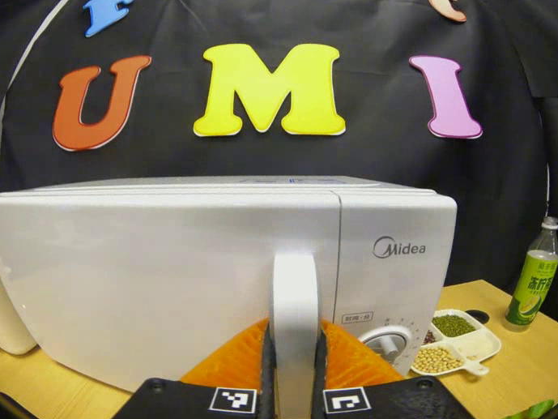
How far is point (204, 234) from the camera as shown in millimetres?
119

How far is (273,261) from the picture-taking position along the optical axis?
0.396 ft

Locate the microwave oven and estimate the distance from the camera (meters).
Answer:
(217,271), 0.122 meters

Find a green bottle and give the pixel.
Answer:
(531, 276)

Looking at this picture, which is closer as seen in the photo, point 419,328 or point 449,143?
point 419,328

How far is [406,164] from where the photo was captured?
1.723ft

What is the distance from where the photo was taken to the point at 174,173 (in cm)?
52.9

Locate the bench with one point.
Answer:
[48,392]

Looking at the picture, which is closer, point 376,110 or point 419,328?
point 419,328

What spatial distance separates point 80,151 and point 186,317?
2.040 feet

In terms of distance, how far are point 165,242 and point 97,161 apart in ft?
1.83

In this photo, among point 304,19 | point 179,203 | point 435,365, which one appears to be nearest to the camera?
point 179,203

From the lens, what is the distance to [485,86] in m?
0.48

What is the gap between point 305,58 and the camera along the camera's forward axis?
519 mm

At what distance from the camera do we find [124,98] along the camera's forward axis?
49.5 centimetres

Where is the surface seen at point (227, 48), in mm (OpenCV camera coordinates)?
(-132, -441, 505)

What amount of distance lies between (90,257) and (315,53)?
63.6 cm

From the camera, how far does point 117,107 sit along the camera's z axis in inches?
19.49

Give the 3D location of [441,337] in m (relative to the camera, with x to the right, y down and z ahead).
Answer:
(0.215, 0.196, 0.257)

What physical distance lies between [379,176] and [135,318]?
0.53 metres
